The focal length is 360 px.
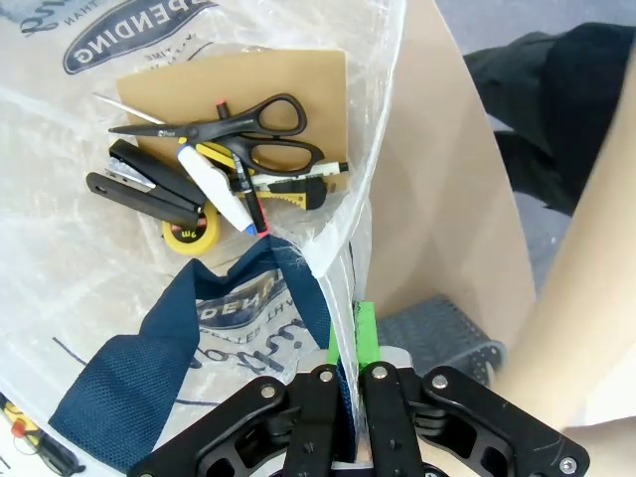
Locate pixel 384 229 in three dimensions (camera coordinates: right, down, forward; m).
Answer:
(0.074, -0.018, 0.403)

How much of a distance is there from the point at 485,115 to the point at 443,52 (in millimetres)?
87

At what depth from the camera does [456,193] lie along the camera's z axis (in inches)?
15.49

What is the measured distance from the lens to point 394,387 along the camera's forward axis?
0.314 ft

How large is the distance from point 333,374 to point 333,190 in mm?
269

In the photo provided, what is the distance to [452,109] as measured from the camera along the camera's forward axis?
362 mm

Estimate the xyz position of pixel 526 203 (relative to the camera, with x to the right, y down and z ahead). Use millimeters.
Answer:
(861, -175, 1321)

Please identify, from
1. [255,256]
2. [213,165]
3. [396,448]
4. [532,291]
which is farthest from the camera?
[532,291]

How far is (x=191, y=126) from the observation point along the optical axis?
29.1cm

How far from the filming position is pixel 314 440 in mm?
80

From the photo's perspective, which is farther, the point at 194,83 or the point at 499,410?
the point at 194,83

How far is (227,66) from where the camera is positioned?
25.8cm

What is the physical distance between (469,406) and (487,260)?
0.379 meters

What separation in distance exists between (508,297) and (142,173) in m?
0.466

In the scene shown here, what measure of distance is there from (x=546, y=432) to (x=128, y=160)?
1.176 ft

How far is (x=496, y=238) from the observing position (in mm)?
413

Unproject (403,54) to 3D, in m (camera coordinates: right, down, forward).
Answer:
(0.091, -0.205, 0.342)

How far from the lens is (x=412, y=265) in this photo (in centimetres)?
41.8

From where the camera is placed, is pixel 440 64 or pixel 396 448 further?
pixel 440 64

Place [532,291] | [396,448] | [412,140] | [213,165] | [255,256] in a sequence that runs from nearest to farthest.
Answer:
1. [396,448]
2. [255,256]
3. [213,165]
4. [412,140]
5. [532,291]

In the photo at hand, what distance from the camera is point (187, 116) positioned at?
0.963ft
